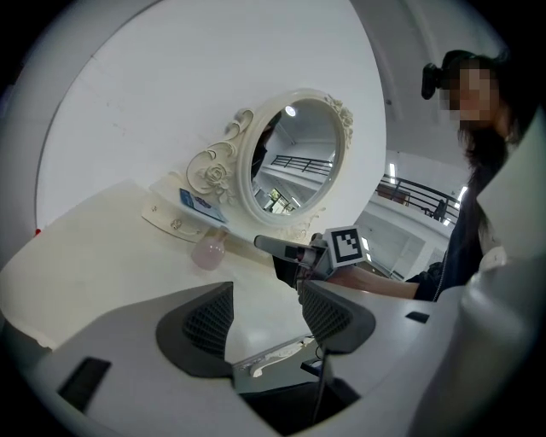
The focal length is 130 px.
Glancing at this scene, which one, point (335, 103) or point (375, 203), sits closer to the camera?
point (335, 103)

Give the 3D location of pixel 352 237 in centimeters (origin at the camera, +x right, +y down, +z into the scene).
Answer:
(13.9, 3.5, 19.7)

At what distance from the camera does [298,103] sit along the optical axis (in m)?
0.398

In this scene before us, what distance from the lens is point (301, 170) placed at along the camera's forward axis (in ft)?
1.918

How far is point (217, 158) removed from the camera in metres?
0.367

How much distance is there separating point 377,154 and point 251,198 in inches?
43.98

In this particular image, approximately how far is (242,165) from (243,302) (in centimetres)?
39.9

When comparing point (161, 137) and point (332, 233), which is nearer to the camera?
point (332, 233)

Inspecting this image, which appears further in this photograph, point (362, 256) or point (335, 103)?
point (335, 103)

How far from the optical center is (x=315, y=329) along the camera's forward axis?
7.3 centimetres

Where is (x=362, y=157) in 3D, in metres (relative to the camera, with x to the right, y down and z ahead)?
(0.605, -0.400, 0.710)

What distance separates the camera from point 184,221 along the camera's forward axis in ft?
0.938

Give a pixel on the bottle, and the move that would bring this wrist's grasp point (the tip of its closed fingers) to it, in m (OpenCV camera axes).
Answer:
[208, 252], offset (-0.158, 0.030, 0.175)

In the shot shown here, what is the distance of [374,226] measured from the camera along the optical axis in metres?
2.881

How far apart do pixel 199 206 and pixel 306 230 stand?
0.569 metres

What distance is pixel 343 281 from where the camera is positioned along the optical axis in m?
0.198

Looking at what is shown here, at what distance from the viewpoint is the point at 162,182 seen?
27.8cm

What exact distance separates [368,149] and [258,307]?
3.565 feet
